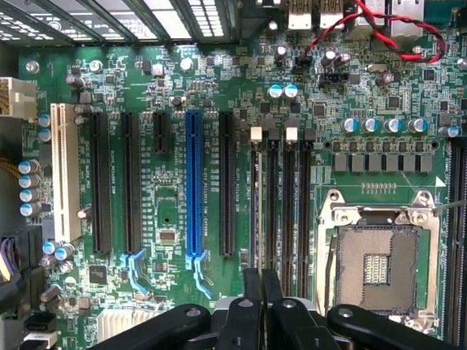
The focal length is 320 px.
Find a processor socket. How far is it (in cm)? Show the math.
Position in the image: (378, 265)
Opposite edges: (317, 259), (437, 261)
Apparent span = sqrt((437 - 317)^2 + (261 - 259)^2) = 120 px
Physical span ≈ 7.7 cm
Distance from the camera = focal length * physical span / apparent span = 320 * 7.7 / 120 = 20.5 cm
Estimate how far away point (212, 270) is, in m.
0.210
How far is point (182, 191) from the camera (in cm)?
20.8
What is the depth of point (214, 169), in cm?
20.6
